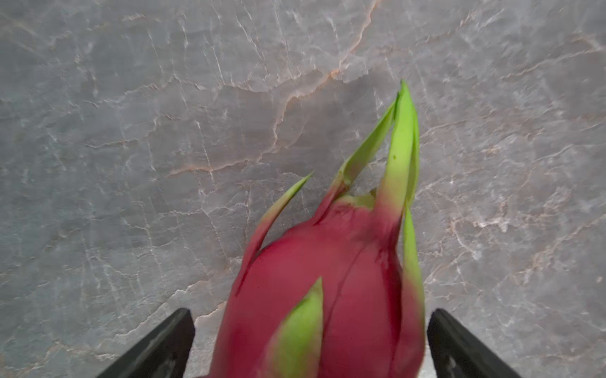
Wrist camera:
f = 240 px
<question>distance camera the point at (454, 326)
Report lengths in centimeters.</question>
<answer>8.0 cm.</answer>
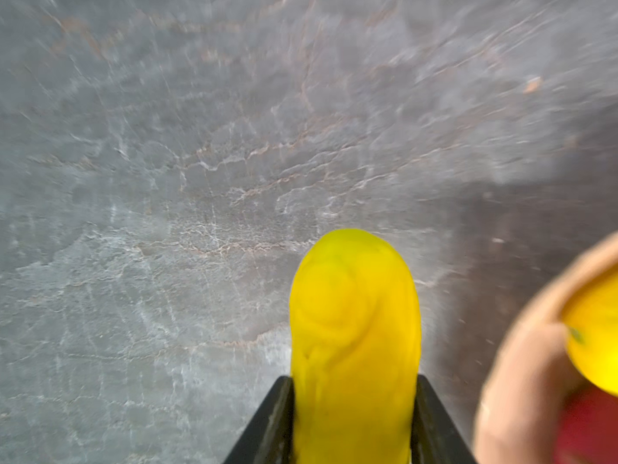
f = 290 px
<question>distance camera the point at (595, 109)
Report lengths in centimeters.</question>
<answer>15.2 cm.</answer>
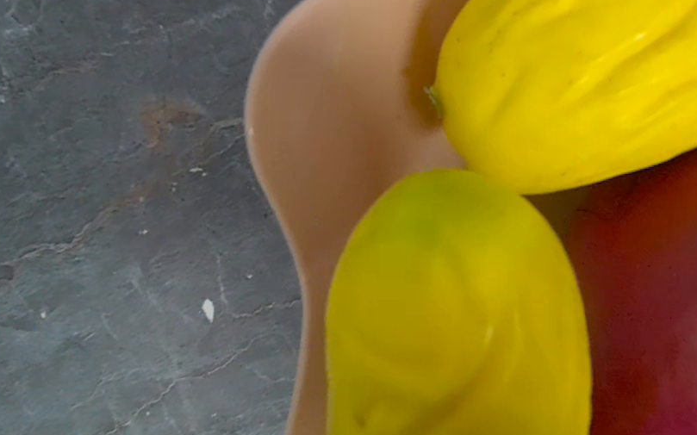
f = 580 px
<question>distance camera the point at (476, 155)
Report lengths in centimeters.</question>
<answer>11.7 cm.</answer>
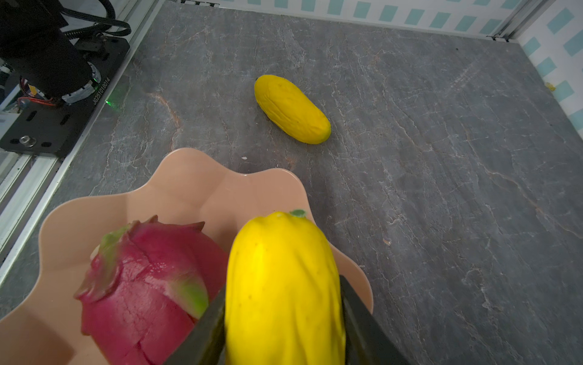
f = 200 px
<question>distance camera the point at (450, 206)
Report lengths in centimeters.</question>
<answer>25.1 cm.</answer>
